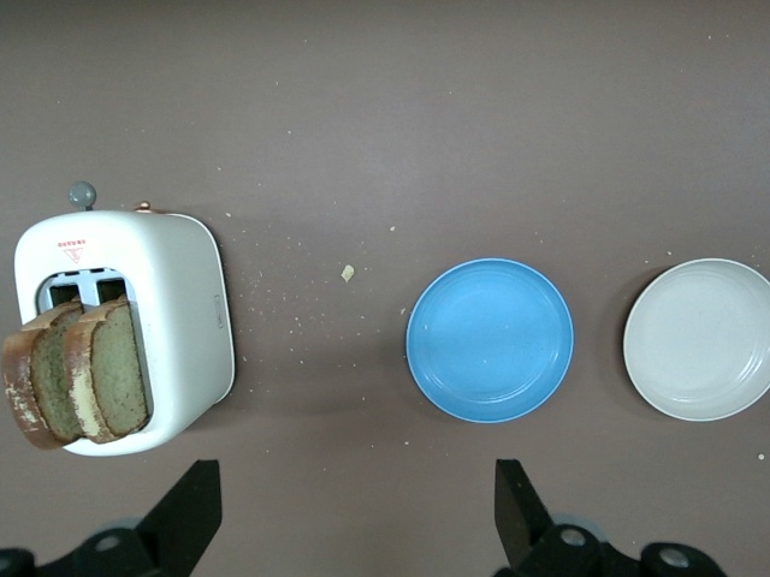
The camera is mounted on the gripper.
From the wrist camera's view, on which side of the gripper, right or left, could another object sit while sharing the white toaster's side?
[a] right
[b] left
[b] left

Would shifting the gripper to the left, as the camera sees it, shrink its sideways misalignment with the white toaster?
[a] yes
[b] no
[a] yes

